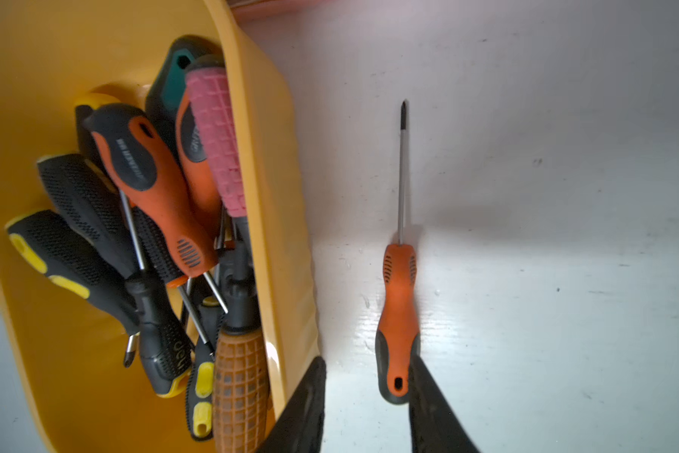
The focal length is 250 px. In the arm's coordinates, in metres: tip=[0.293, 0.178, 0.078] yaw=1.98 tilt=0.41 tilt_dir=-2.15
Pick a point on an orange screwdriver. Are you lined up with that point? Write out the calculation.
Orange screwdriver: pixel (397, 314)
Going straight down, the gripper lands at: (384, 311)
Error right in the picture ~ 0.008 m
Error up in the picture ~ 0.000 m
Picture right, in the arm's axes = (cos(yaw), sin(yaw)) = (cos(1.98), sin(1.98)) = (-0.398, 0.917)
Picture up, in the arm's axes = (-sin(yaw), cos(yaw)) = (-0.917, -0.398)
Move = error right * picture right + error up * picture up = 0.008 * (-0.398, 0.917) + 0.000 * (-0.917, -0.398) = (-0.003, 0.007) m
Goal = tip + move = (0.293, 0.178) + (-0.003, 0.007) = (0.290, 0.185) m
Length of the move = sqrt((-0.003)**2 + 0.007**2) = 0.008 m
Lined up (within 0.02 m)? 0.008 < 0.02, so yes
